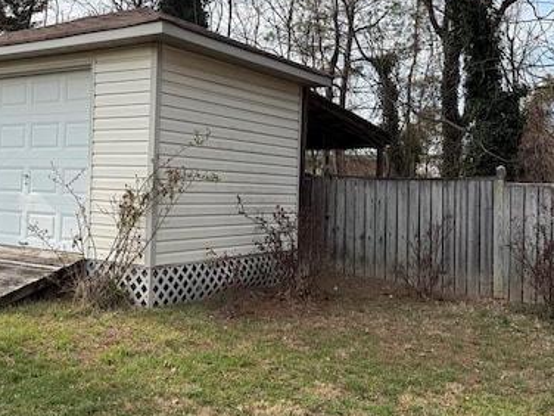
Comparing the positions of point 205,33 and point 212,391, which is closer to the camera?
point 212,391

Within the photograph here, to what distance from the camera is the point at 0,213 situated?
7.22m

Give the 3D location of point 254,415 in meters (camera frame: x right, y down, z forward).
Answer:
(-0.14, 1.21, 3.58)

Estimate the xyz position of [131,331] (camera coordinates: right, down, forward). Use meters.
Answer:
(-1.27, 1.07, 5.15)

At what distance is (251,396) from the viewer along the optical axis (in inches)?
153

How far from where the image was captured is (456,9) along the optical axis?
1182 centimetres

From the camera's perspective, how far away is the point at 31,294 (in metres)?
6.01

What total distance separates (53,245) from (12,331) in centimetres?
203

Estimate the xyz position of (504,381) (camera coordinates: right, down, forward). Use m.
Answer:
(1.59, 1.22, 4.53)

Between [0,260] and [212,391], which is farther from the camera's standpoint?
[0,260]

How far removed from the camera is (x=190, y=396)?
3805 mm

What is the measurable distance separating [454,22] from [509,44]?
1.86 metres

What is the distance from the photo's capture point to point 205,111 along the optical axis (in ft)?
22.0

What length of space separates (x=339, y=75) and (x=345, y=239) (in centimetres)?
695

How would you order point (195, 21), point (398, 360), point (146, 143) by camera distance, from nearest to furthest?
point (398, 360) < point (146, 143) < point (195, 21)

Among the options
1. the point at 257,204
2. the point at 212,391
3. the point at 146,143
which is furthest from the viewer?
the point at 257,204

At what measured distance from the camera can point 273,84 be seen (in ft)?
26.0

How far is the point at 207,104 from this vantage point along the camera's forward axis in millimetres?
6705

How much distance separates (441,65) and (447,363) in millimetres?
11210

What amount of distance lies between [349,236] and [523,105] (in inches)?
245

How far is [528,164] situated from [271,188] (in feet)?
23.5

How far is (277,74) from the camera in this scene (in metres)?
7.75

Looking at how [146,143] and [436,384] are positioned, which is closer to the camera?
[436,384]
